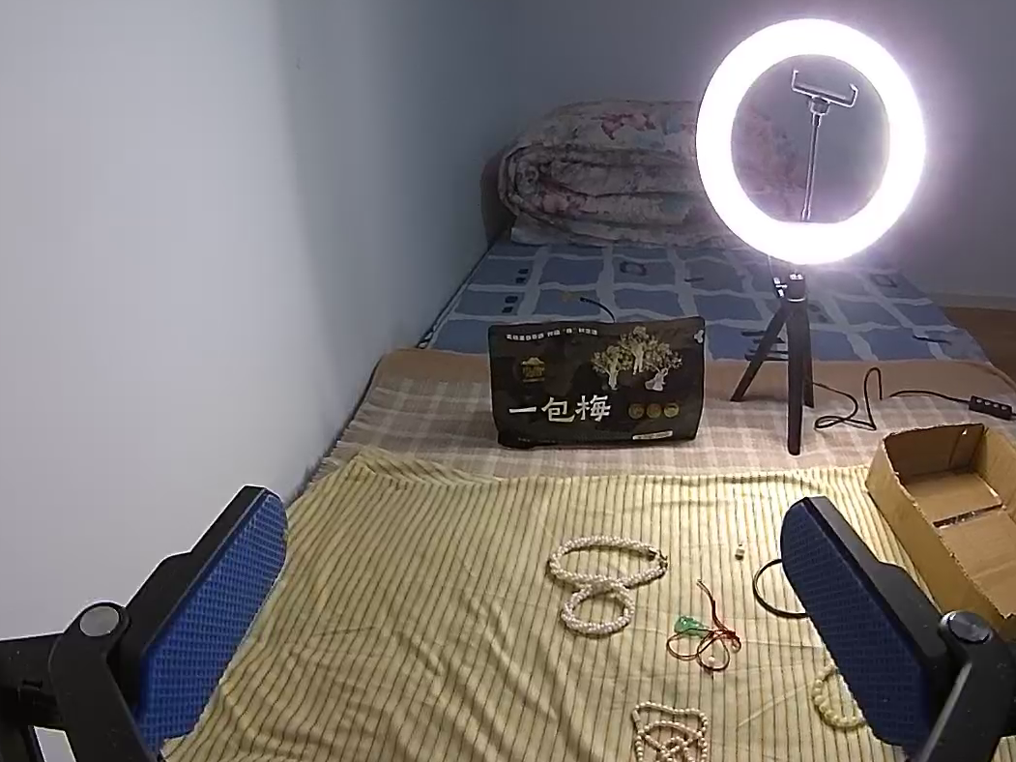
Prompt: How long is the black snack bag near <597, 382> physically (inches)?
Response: 9.4 in.

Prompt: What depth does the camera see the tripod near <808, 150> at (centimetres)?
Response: 56.1 cm.

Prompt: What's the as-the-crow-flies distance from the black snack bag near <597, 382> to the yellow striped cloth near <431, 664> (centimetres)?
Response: 35.3 cm.

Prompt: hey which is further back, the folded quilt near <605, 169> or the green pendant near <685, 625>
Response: The folded quilt.

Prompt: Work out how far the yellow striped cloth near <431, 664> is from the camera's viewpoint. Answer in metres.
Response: 0.405 m.

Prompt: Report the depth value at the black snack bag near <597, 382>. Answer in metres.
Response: 0.653 m.

